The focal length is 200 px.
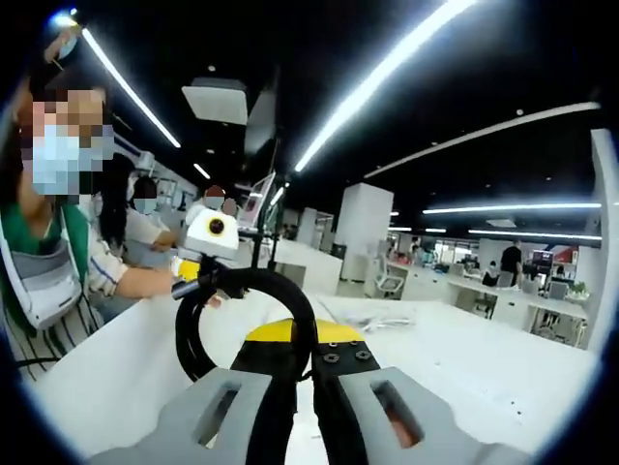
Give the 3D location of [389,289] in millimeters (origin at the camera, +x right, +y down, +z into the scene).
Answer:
(1281, 885, 2929)

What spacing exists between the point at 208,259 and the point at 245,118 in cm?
306.4

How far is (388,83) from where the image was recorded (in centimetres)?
174.7

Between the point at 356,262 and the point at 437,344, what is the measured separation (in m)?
4.112

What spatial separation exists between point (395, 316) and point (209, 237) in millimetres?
500

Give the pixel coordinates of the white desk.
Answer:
(116,373)

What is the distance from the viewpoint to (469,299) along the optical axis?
206.8cm

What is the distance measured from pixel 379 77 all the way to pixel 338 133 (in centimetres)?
156.5

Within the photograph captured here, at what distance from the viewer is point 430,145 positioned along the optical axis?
2.601m

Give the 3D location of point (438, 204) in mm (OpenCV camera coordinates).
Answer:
(3254, -677, 4290)

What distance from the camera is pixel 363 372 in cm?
6.0

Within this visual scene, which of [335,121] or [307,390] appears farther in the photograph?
[335,121]

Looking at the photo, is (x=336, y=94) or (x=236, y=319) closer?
(x=236, y=319)

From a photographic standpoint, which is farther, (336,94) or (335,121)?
(335,121)

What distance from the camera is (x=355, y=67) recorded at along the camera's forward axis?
1.630 meters

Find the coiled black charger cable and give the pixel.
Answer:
[208,325]

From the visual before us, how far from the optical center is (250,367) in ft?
0.211

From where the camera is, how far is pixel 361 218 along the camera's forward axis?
454.7cm

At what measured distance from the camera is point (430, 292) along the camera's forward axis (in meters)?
2.262
